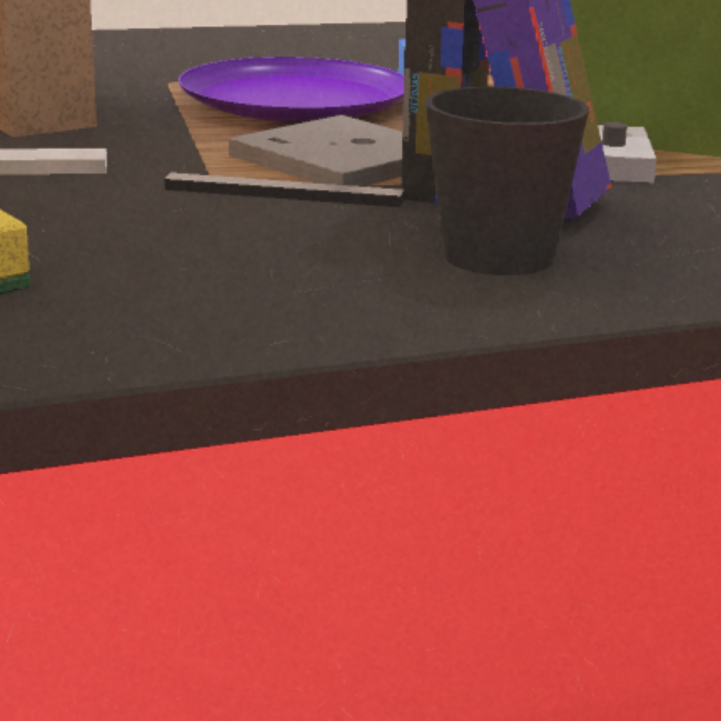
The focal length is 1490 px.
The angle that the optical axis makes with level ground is 23°.
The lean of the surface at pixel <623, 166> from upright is 2°.
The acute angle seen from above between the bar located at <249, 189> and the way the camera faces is 81°.
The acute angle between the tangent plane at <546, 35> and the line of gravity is 17°.
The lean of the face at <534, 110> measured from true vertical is 9°.
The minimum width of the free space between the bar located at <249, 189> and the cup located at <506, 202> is 6 cm.
